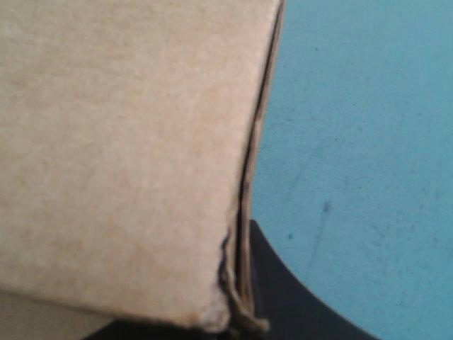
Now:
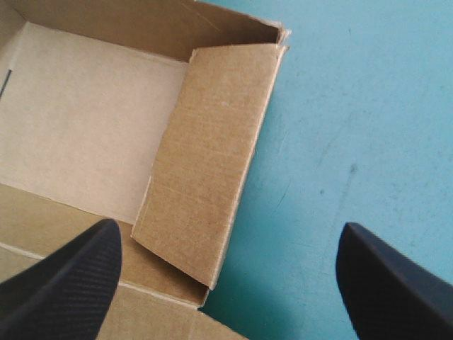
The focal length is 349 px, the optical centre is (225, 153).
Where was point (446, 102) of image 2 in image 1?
[426, 131]
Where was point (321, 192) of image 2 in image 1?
[289, 236]
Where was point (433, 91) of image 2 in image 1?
[411, 118]
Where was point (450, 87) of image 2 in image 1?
[429, 115]
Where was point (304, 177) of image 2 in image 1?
[267, 217]
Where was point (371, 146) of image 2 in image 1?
[346, 180]
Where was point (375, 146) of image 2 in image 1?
[351, 180]
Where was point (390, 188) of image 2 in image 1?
[371, 232]
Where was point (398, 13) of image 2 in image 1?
[368, 35]
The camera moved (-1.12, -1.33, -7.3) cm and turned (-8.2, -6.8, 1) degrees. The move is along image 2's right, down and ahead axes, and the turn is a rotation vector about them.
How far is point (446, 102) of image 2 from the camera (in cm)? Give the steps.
Match in image 1: (426, 131)
Lens distortion: small
Corrected for the turn = (426, 131) rotated by (8.2, 6.8, -1) degrees = (490, 72)
Disparity in x = 490 - 446 = 44 px
Pixels from centre = 490 - 225 = 265 px
Depth = (focal length × move right - pixels from centre × move ahead) / disparity = (349 × (-1.12) - 265 × (-7.3)) / 44 = (-390.88 - (-1934.5)) / 44 = 1543.62 / 44 = 35.1 cm
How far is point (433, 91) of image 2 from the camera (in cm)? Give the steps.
Match in image 1: (411, 118)
Lens distortion: small
Corrected for the turn = (411, 118) rotated by (8.2, 6.8, -1) degrees = (473, 58)
Disparity in x = 473 - 433 = 40 px
Pixels from centre = 473 - 225 = 248 px
Depth = (focal length × move right - pixels from centre × move ahead) / disparity = (349 × (-1.12) - 248 × (-7.3)) / 40 = (-390.88 - (-1810.4)) / 40 = 1419.52 / 40 = 35.5 cm
